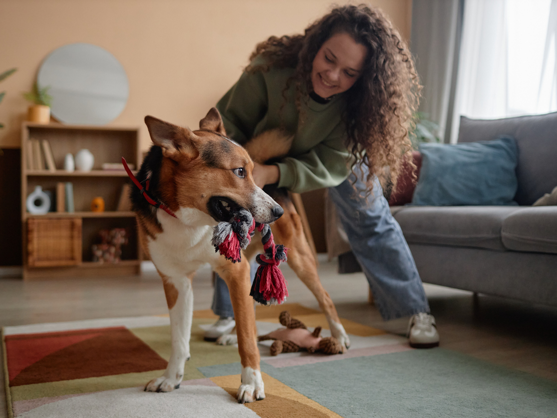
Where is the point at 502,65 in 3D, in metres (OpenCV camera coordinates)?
(1.85, -1.18, 3.93)

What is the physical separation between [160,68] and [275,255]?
3474 millimetres

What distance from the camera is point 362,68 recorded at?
5.53ft

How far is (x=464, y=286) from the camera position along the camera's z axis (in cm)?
213

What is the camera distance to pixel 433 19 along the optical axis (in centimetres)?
459

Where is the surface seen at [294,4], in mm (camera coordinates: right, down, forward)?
(163, -2034, 4710)

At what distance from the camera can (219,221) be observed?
1.19 meters

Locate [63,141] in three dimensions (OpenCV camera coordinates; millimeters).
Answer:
(-1836, -573, 4007)

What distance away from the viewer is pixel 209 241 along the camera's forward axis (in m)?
1.29

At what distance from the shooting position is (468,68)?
4281mm

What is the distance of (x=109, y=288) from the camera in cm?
319

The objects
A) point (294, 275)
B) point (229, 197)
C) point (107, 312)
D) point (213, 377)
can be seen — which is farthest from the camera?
point (294, 275)

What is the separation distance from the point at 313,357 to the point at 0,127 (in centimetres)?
314

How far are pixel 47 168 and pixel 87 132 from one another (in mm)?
480

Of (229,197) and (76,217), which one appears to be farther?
(76,217)

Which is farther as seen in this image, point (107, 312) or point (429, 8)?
point (429, 8)

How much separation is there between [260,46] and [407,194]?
1369 millimetres

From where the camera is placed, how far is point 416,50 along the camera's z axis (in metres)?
4.80

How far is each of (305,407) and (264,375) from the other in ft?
0.88

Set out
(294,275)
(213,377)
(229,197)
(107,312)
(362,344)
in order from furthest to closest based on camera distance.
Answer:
(294,275) > (107,312) > (362,344) > (213,377) > (229,197)

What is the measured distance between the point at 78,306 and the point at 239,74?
107 inches

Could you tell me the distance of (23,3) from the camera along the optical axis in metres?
3.88

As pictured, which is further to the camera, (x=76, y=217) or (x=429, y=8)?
(x=429, y=8)
